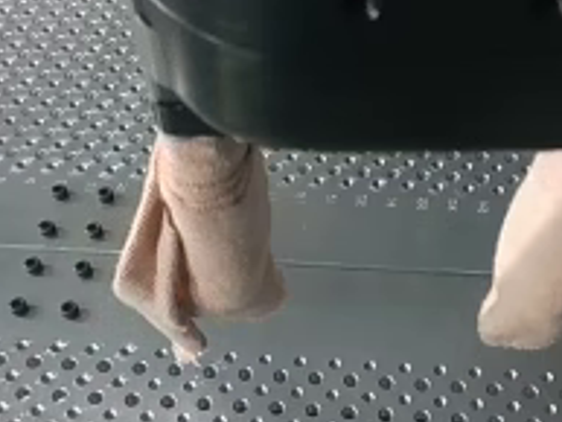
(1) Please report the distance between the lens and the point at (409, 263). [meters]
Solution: The point at (409, 263) appears at a camera distance of 0.556 m.
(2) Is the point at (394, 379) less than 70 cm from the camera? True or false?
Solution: true
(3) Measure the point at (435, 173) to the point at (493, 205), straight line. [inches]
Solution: The straight-line distance between the point at (435, 173) and the point at (493, 205) is 1.9 in.
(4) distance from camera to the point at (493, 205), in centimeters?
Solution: Seen from the camera, the point at (493, 205) lies at a depth of 58.5 cm.
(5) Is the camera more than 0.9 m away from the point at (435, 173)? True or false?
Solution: false
